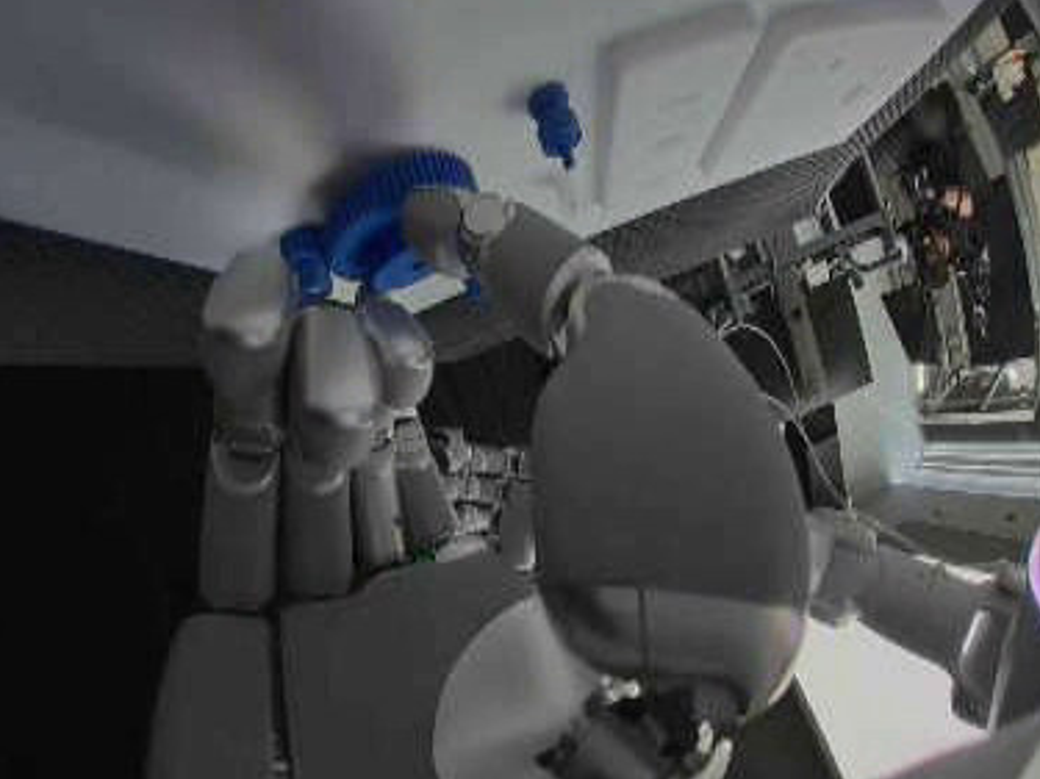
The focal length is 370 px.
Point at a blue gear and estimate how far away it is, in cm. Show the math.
Position in the image: (361, 237)
Edges: (360, 280), (429, 150)
Size in the image = sqrt((429 - 360)^2 + (280 - 150)^2) = 147 px
Physical size: about 5.0 cm
Depth = focal length * physical size / size in the image = 370 * 5.0 / 147 = 12.6 cm
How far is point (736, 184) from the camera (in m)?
0.242
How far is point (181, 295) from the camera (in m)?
0.148
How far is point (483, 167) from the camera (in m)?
0.140
